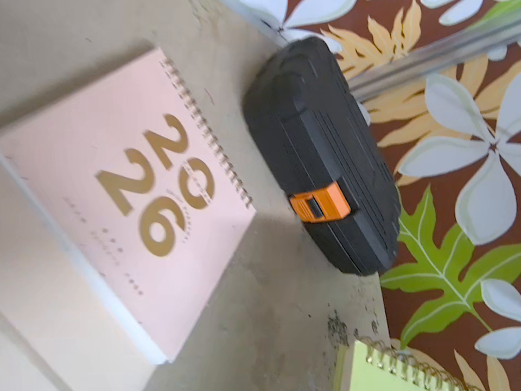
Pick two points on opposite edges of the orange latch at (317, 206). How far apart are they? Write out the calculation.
Physical size ≈ 5.4 cm
Edges: (296, 213), (345, 198)
Apparent size = √((345 - 296)² + (213 - 198)²) = 51 px
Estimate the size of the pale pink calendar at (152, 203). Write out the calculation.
Physical size ≈ 14.8 cm
Edges: (72, 94), (214, 287)
Apparent size = √((214 - 72)² + (287 - 94)²) = 240 px
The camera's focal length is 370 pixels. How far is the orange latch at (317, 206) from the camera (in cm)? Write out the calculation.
Depth = focal length × physical size / apparent size = 370 × 5.4 / 51 = 39.2 cm
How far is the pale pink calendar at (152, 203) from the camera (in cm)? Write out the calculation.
Depth = focal length × physical size / apparent size = 370 × 14.8 / 240 = 22.8 cm
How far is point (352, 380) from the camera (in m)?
0.205
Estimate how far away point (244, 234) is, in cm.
31.8
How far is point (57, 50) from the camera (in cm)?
22.2
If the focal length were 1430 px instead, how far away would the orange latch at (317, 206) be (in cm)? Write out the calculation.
Depth = focal length × physical size / apparent size = 1430 × 5.4 / 51 = 151.4 cm
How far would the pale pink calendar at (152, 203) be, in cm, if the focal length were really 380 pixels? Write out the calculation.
Depth = focal length × physical size / apparent size = 380 × 14.8 / 240 = 23.4 cm
